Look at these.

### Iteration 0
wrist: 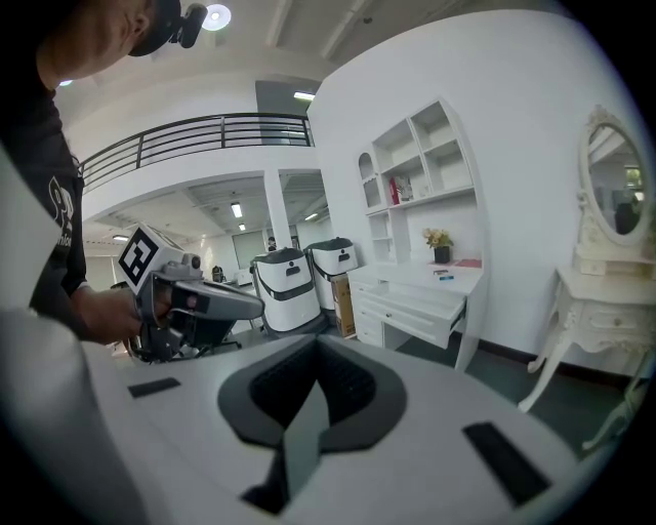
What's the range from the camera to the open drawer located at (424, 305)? 0.79 m

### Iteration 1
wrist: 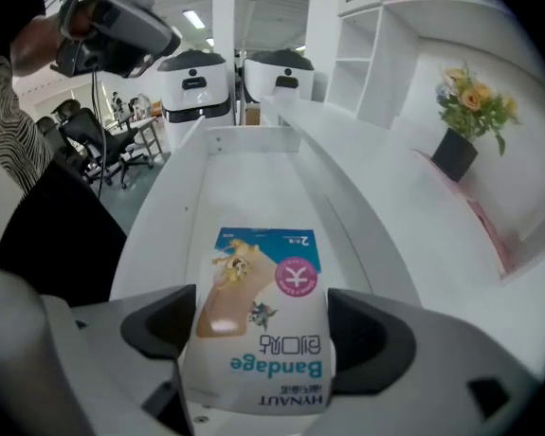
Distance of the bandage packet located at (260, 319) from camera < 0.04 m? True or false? false
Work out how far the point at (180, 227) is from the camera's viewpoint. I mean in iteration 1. 0.19 m
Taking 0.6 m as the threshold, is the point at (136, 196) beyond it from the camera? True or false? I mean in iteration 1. true
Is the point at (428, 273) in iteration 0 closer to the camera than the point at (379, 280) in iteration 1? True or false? false
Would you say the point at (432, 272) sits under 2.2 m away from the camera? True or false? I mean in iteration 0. true
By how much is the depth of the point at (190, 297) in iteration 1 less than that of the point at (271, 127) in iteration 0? 2.17 m
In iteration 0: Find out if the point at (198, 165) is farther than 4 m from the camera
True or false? false
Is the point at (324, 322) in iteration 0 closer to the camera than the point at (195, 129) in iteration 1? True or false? false
